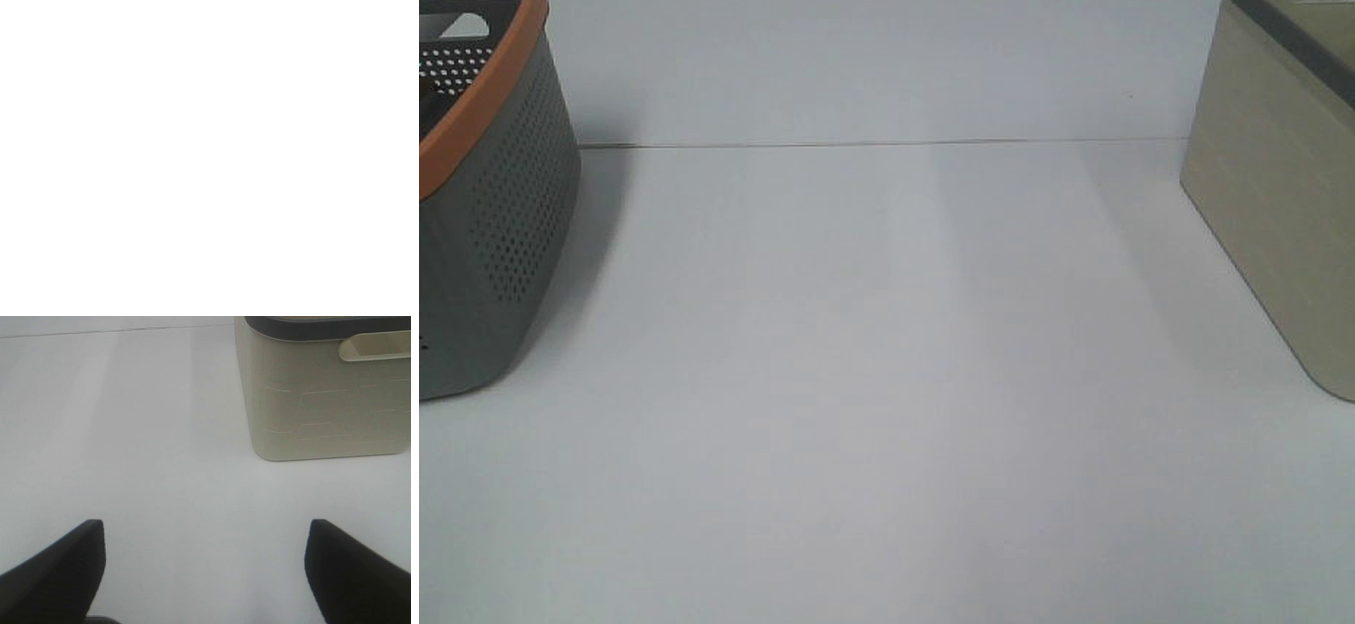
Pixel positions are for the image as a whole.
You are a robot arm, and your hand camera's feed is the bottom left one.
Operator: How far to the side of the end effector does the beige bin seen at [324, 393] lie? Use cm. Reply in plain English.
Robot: That's 12.6 cm to the right.
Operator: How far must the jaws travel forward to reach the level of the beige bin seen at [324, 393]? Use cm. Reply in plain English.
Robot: 22.7 cm ahead.
